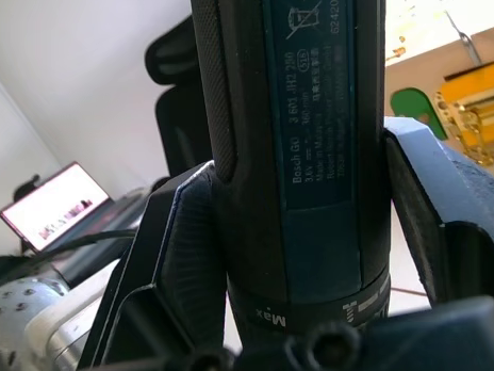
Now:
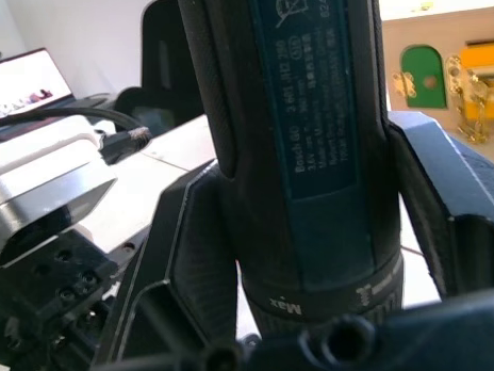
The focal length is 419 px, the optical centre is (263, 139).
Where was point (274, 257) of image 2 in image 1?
on the gripper
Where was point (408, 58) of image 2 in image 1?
[396, 102]
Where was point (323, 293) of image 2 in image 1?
on the gripper
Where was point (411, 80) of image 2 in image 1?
hidden
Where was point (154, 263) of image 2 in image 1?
on the gripper
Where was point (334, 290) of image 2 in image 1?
on the gripper
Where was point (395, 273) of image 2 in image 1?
on the gripper
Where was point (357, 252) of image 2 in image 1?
on the gripper
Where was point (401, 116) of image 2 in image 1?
on the gripper
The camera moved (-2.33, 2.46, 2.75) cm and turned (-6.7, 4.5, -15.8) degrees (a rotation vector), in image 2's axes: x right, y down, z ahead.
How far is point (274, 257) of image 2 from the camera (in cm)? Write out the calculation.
Same point in image 1: it moves with the camera, so can't triangulate
Estimated depth ≈ 7.9 cm
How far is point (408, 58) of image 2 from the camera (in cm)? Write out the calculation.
Same point in image 1: (396, 102)
Lens distortion: small
Corrected for the turn = (396, 102) rotated by (6.7, -4.5, 15.8) degrees = (374, 87)
Disparity in x = 374 - 408 = -34 px
Pixels from centre = 374 - 263 = 111 px
Depth = (focal length * move right - pixels from centre * move ahead) / disparity = (419 * (-2.33) - 111 * 2.75) / (-34) = (-976.27 - 305.25) / (-34) = -1281.52 / (-34) = 37.7 cm
